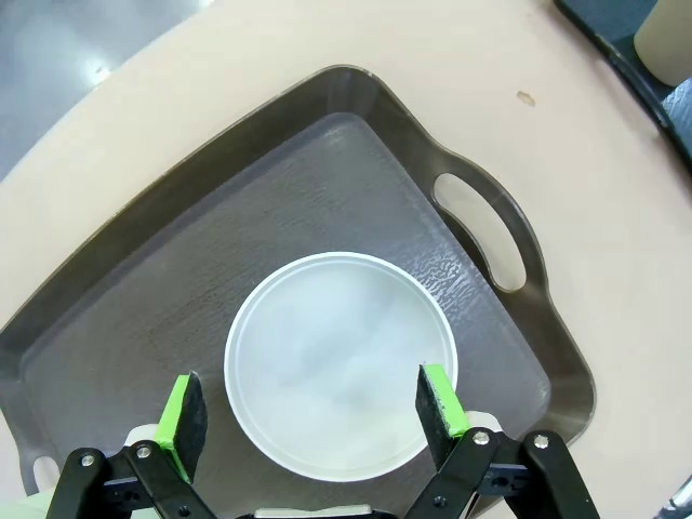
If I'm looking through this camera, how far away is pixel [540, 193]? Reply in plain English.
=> Looking through the camera, pixel [540, 193] is about 9.7 inches away.
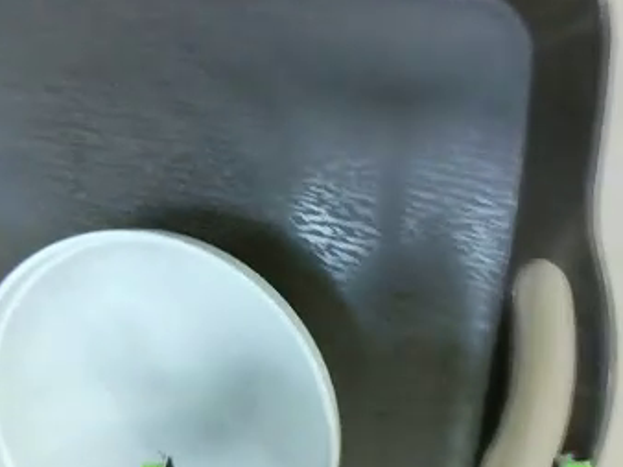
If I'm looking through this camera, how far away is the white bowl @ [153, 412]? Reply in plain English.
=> Looking through the camera, the white bowl @ [153, 412] is about 7.9 inches away.
